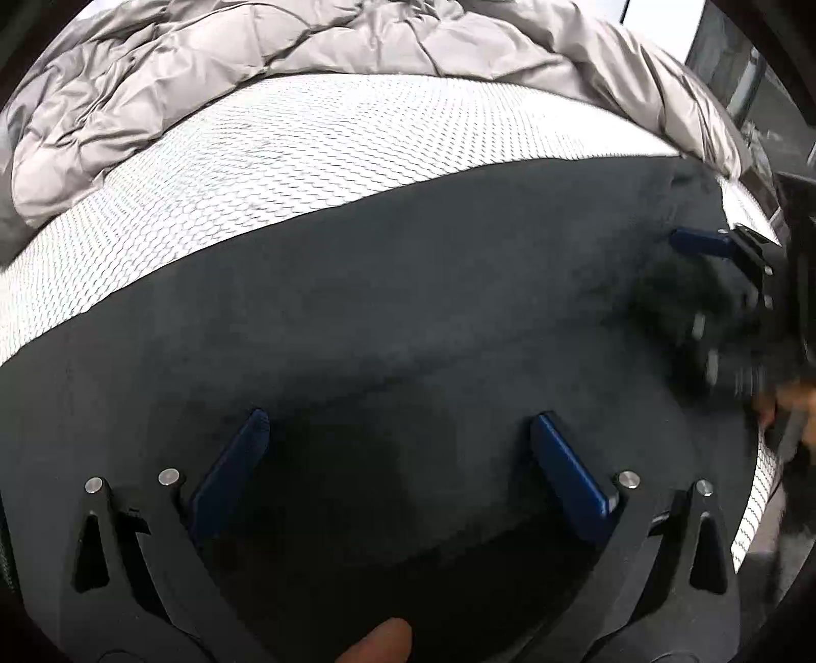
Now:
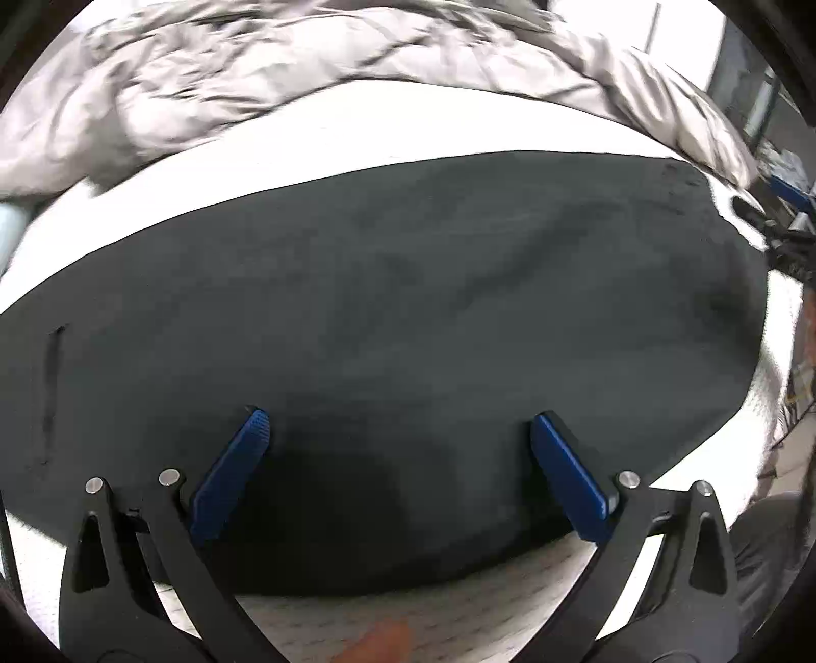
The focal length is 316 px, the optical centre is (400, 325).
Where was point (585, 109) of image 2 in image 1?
[552, 90]
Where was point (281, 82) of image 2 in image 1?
[167, 102]
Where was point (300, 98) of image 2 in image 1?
[193, 115]
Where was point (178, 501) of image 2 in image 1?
on the gripper
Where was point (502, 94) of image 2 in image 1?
[447, 77]
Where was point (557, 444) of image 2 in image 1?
on the gripper
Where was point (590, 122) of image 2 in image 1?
[557, 106]
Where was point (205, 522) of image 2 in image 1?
on the gripper
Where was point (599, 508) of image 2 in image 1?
on the gripper
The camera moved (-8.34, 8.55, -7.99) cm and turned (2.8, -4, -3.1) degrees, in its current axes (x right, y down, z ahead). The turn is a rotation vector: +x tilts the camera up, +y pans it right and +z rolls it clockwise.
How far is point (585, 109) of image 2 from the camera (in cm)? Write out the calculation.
Same point in image 1: (552, 90)
Lens distortion: too large to triangulate
Estimated depth: about 51.0 cm
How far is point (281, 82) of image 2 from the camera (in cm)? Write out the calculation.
Same point in image 1: (167, 102)
Lens distortion: too large to triangulate
Estimated depth: about 35.9 cm
